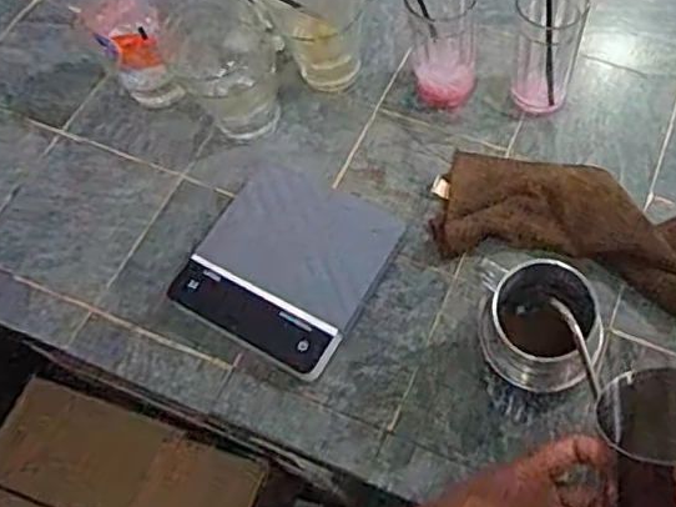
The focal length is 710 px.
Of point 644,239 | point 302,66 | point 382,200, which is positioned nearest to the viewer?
point 644,239

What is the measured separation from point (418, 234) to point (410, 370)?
12.9cm

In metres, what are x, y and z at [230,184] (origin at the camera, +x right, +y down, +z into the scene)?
(-0.104, -0.071, 0.734)

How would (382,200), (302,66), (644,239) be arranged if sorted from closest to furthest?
(644,239)
(382,200)
(302,66)

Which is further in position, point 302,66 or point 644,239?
point 302,66

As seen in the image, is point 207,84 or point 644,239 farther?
point 207,84

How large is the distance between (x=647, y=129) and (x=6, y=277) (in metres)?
0.652

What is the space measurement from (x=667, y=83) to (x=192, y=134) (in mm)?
516

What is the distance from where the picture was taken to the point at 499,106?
2.431ft

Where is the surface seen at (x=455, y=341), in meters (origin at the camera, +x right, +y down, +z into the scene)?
(0.106, 0.077, 0.638)

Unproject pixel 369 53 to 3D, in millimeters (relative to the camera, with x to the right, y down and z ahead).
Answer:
(36, -226, 789)

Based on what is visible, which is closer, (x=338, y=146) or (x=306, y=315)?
(x=306, y=315)

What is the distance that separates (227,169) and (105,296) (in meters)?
0.163

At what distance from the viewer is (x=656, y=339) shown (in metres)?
0.608

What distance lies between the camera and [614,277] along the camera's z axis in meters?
0.622

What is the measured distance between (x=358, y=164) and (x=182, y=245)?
188 millimetres

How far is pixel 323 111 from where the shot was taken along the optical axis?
30.51 inches

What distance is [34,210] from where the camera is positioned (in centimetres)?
78.2

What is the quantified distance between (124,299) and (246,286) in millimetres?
127

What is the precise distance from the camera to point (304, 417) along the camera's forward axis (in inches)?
25.17

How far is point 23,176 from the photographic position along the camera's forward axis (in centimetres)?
79.8

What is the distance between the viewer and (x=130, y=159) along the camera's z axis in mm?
779

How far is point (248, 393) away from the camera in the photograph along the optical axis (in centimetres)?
66.0
